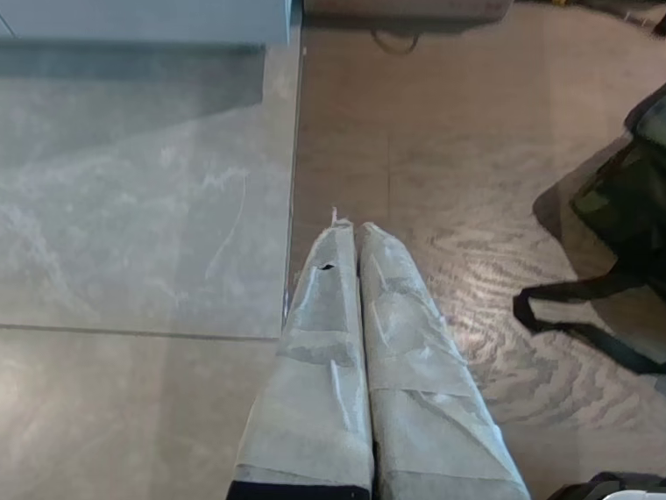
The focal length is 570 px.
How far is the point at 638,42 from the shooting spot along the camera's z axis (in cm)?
86.1

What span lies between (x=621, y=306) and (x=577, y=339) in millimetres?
74

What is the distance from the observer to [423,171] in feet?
2.551

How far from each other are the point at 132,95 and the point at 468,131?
479 millimetres

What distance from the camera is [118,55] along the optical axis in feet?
2.702

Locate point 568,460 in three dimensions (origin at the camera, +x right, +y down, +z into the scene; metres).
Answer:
(0.277, 0.246, 0.659)

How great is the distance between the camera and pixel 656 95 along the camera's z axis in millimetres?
630

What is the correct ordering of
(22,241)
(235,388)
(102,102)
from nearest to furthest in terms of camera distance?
(235,388)
(22,241)
(102,102)

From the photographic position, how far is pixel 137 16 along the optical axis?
0.665 meters

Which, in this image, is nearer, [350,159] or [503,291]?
[503,291]

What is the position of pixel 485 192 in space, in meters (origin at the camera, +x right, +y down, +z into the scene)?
(0.208, -0.076, 0.770)

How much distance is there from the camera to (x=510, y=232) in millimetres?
751

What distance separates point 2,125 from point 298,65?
0.430m

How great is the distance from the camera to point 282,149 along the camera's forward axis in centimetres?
78.0

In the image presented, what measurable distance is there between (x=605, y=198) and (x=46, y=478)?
0.742 meters

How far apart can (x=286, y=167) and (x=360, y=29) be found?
25.3 cm

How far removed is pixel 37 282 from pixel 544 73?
0.759 m

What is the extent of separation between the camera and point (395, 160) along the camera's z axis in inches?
30.76

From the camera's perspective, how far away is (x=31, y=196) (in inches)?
29.22

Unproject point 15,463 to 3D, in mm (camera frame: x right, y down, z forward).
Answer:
(-371, 250, 631)

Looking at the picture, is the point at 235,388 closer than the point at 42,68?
Yes

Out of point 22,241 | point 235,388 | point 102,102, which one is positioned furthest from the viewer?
point 102,102

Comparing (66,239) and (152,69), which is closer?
(66,239)
